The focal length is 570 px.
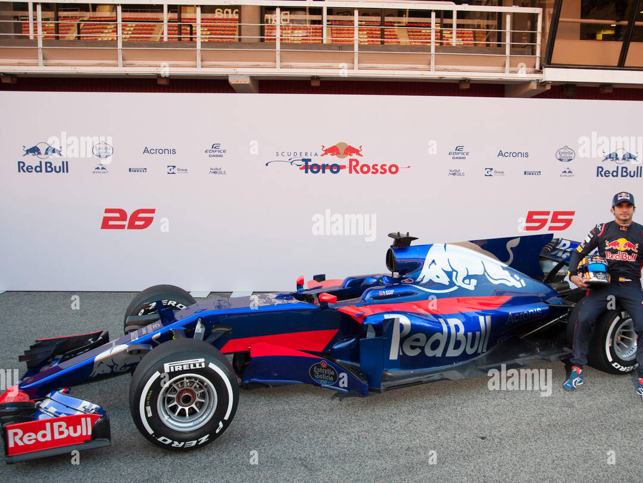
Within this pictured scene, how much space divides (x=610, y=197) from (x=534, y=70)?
6.20 m

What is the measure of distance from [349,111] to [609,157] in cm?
392

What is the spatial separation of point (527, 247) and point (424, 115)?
3.42m

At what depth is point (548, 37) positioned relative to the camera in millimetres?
12928

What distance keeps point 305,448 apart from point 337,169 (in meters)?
5.14

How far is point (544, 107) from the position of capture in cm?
825

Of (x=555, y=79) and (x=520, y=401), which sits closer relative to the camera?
(x=520, y=401)

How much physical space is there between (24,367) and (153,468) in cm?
243

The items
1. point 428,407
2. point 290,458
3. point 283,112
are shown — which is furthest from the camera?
point 283,112

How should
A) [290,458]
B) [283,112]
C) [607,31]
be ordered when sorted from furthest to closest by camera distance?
[607,31] > [283,112] > [290,458]

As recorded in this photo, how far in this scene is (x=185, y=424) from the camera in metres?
3.69

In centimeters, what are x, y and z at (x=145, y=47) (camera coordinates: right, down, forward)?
(-420, -464, 1389)

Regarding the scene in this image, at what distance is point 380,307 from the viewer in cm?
454

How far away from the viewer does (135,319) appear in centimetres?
476

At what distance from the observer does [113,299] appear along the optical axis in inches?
317

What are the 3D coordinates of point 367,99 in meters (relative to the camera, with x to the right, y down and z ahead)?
(0.66, -2.03, 8.17)

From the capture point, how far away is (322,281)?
5.45m

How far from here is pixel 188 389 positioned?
3.71 m

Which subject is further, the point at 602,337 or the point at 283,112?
the point at 283,112

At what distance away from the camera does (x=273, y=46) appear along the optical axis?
14308 mm

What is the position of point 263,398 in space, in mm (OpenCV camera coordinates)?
(-465, 1259, 4567)

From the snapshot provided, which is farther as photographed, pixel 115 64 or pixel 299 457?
pixel 115 64

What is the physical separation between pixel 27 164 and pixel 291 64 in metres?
6.59
